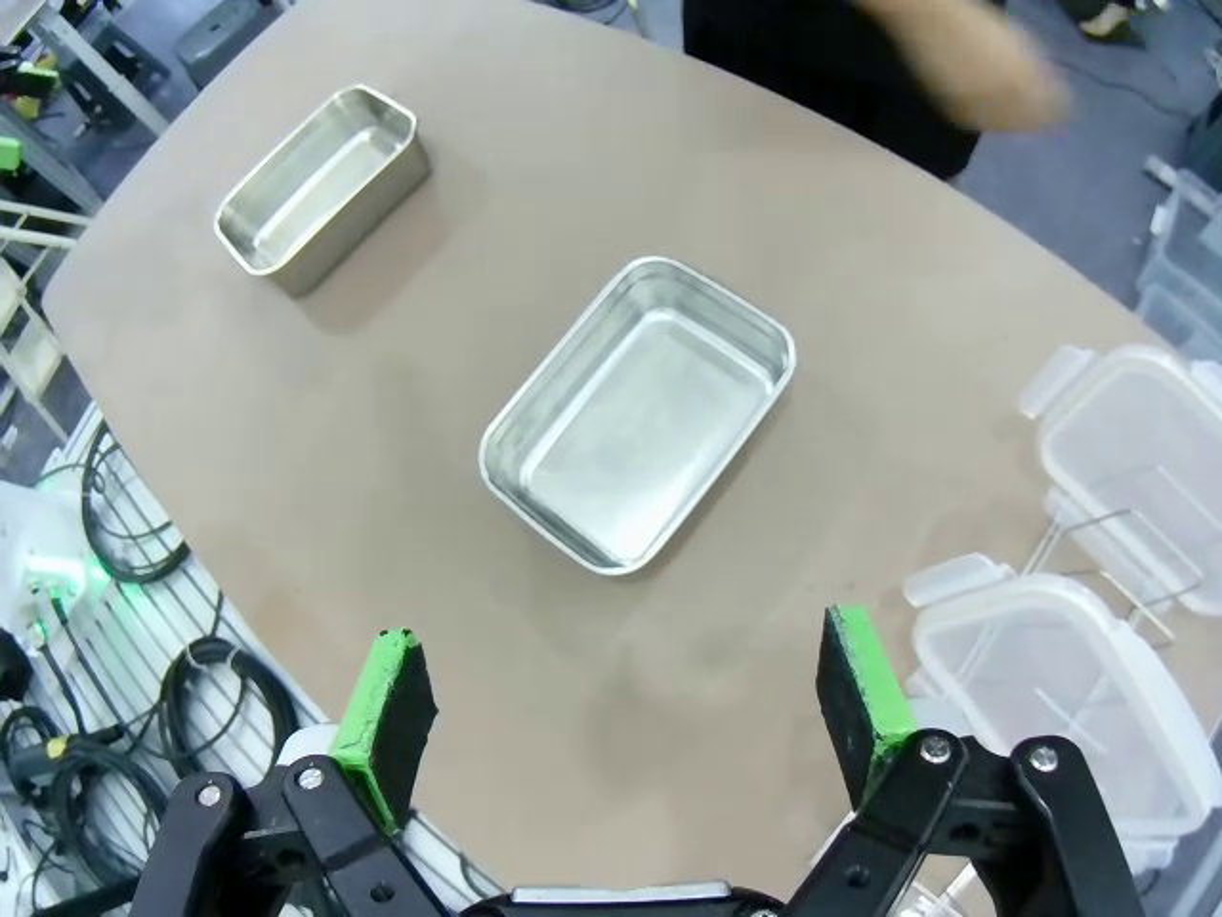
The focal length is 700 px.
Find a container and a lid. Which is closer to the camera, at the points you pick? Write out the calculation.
Container: pixel (625, 425), depth ≈ 46.1 cm
Lid: pixel (1131, 419), depth ≈ 29.6 cm
Comparison: 29.6 < 46.1
Answer: lid
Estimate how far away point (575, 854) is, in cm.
39.6
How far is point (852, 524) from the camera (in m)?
0.420
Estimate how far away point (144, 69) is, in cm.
196.2
